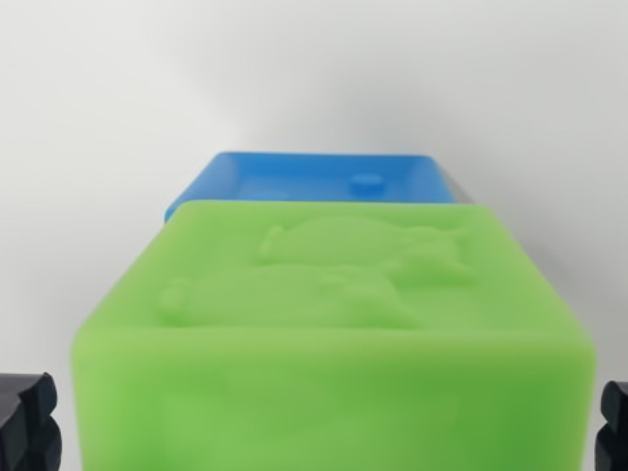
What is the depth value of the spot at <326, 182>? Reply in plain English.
Measured from the camera, the spot at <326, 182> is 14.9 centimeters away.
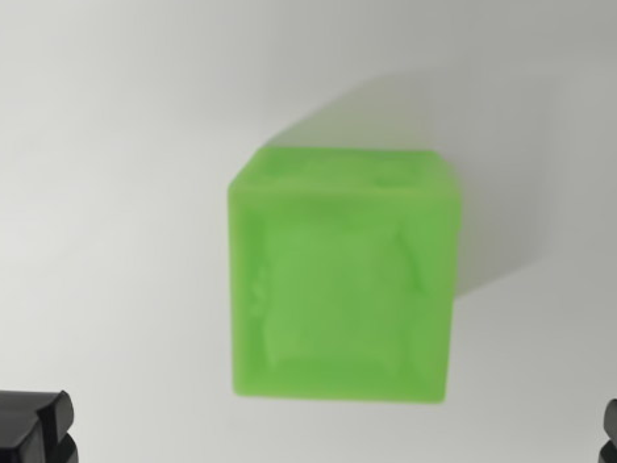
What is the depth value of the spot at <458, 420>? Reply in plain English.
Measured from the camera, the spot at <458, 420> is 22.6 centimeters away.
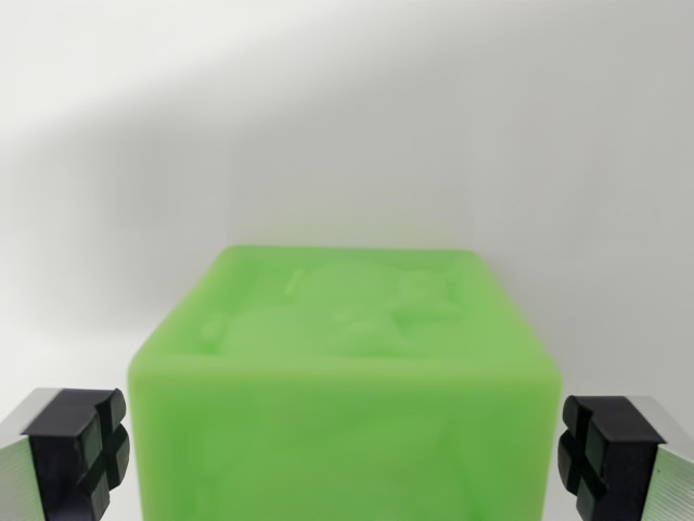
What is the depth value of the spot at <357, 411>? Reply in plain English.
Measured from the camera, the spot at <357, 411> is 7.0 centimeters away.
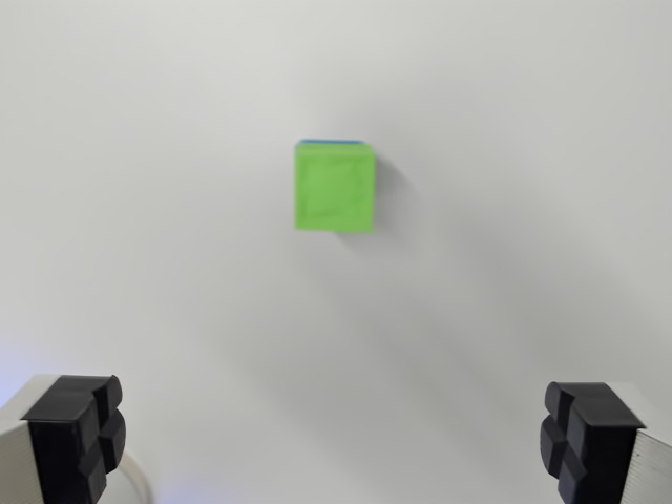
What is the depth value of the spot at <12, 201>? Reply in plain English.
Measured from the camera, the spot at <12, 201> is 46.4 centimeters away.
